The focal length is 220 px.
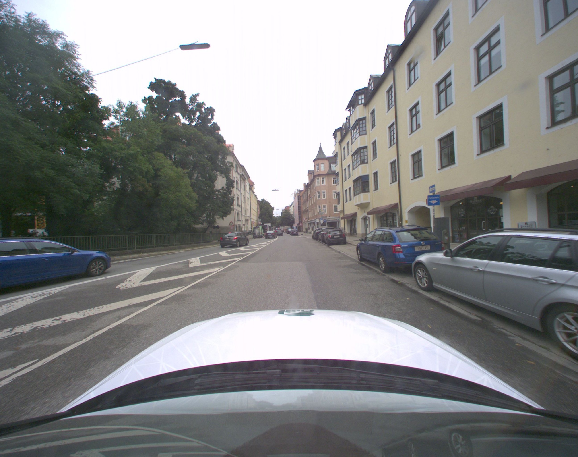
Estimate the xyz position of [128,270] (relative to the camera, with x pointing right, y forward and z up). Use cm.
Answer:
(-681, 895, -177)

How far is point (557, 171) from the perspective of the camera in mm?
7070

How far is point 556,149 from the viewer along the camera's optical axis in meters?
7.65

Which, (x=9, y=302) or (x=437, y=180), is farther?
(x=437, y=180)

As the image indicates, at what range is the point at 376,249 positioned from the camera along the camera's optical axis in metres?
7.73

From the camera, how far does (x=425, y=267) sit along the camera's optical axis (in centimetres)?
499

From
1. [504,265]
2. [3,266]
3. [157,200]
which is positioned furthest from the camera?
[157,200]

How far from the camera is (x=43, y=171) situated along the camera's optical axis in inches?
407

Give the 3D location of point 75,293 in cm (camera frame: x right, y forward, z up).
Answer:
(-563, 559, -169)

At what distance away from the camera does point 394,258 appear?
21.3ft

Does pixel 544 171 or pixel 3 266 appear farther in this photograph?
pixel 544 171

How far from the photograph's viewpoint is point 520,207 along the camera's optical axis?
8.90 metres

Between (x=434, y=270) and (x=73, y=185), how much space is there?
1597cm

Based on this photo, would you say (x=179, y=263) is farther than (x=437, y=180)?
No

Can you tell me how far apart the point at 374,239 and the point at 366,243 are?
530mm

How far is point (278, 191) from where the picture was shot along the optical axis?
46281mm

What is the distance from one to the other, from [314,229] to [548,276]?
186ft

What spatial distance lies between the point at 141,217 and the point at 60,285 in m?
16.9

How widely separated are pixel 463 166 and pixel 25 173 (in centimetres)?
2211

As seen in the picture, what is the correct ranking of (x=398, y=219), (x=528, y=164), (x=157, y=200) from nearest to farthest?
1. (x=528, y=164)
2. (x=398, y=219)
3. (x=157, y=200)

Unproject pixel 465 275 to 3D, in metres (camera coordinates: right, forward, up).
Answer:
(3.04, 3.81, -0.85)

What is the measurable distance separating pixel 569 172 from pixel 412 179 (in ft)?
31.4

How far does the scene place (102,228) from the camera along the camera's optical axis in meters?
18.4
